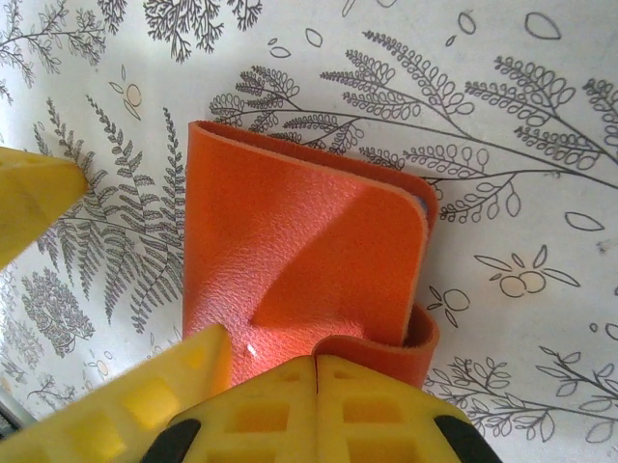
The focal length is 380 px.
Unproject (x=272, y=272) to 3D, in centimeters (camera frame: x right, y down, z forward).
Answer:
(-1.0, 1.1, 9.6)

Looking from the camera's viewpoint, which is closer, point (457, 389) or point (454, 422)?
point (454, 422)

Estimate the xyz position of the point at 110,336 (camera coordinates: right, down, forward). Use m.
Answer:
(-0.098, 0.051, 0.182)

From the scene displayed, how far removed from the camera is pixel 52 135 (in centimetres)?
16.1

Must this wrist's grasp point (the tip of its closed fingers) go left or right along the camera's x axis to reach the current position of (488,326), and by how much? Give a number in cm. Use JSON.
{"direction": "right", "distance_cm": 4.0}

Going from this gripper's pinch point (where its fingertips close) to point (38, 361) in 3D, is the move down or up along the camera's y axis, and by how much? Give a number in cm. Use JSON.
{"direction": "down", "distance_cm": 4.9}

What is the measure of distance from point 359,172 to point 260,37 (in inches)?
1.76

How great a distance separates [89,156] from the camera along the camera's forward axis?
0.151m

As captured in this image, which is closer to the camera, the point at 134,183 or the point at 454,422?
the point at 454,422

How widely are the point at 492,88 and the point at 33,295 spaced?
254 millimetres

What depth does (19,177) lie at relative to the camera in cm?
13.5

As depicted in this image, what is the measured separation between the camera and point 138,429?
7.6 centimetres

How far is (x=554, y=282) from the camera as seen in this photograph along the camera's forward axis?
0.253 ft

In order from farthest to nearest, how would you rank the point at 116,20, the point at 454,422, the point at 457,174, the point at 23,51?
the point at 23,51
the point at 116,20
the point at 457,174
the point at 454,422

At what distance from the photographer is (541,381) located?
0.084m

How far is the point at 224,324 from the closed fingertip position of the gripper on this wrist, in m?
0.035

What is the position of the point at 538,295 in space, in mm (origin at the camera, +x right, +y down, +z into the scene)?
(48, 14, 79)

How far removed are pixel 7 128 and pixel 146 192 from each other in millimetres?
103

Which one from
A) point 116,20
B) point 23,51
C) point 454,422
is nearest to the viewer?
point 454,422

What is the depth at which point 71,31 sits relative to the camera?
13.6 cm

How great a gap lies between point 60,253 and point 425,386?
18.0cm

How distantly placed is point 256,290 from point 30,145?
0.147 meters

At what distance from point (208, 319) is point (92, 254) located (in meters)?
0.087

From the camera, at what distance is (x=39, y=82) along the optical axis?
15.6 centimetres

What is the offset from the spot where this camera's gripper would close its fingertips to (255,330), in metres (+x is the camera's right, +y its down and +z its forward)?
(-0.017, -0.008, 0.013)

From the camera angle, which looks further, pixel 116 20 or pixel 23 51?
pixel 23 51

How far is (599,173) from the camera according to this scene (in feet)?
0.225
